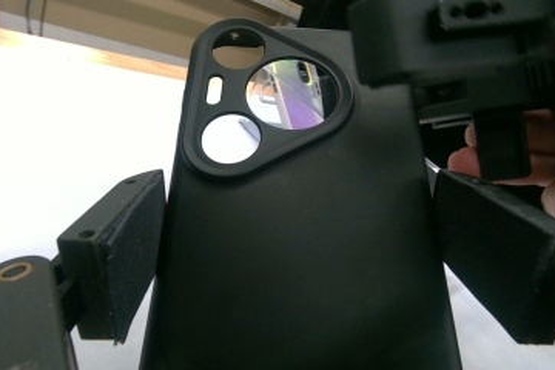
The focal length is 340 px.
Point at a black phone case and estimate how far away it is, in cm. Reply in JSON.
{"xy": [301, 278], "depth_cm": 7.6}
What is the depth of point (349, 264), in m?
0.077
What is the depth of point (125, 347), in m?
0.150
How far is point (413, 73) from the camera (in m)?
0.083
